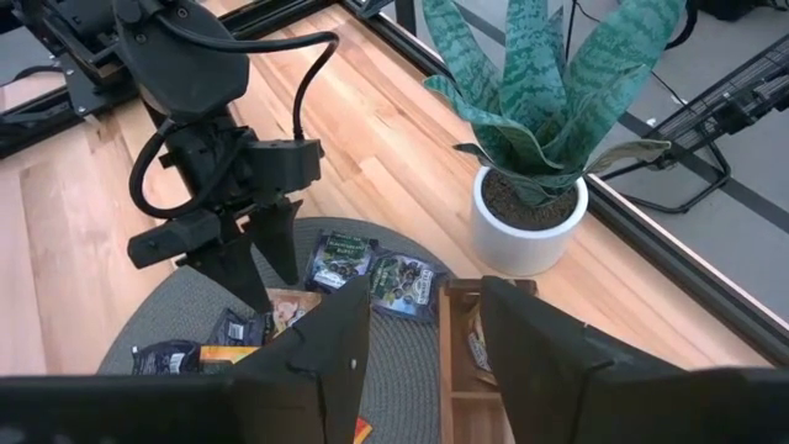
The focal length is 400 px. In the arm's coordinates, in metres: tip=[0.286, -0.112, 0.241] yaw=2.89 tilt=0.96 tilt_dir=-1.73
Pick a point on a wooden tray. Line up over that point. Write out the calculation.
Wooden tray: at (475, 423)
Spot straight below the gripper: (443, 413)
Offset right in the image ≈ 0.024 m
Offset up in the image ≈ -0.002 m
Image right, in the arm's axes = (cos(yaw), sin(yaw)) = (cos(2.89), sin(2.89)) = (-0.969, 0.249)
Image up, in the arm's axes = (-sin(yaw), cos(yaw)) = (-0.249, -0.969)
Move = offset right × image right + offset up × image up = 0.024 × (-0.969, 0.249) + (-0.002) × (-0.249, -0.969) = (-0.023, 0.008) m
Target = tip + move = (0.286, -0.112) + (-0.023, 0.008) = (0.263, -0.104) m
Distance to move = √((-0.023)² + 0.008²) = 0.024 m
Lined up before the move (within 0.02 m)? 0.024 ≥ 0.02, so no
